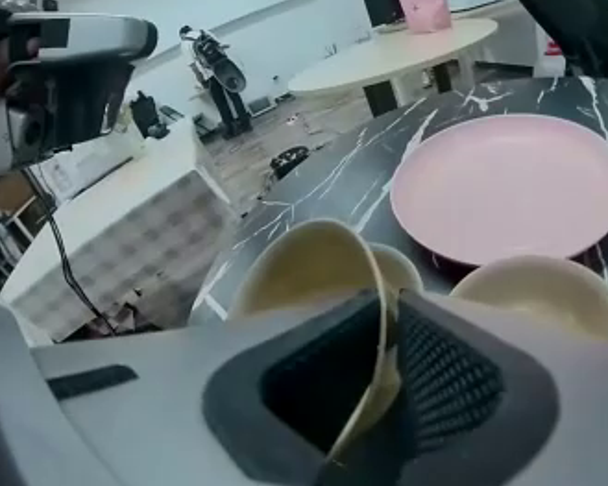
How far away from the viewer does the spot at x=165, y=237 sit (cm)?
72.9 centimeters
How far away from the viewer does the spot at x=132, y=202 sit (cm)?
70.7 centimeters
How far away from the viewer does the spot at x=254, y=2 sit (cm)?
328.9 centimeters
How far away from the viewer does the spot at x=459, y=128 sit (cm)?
31.6 centimeters
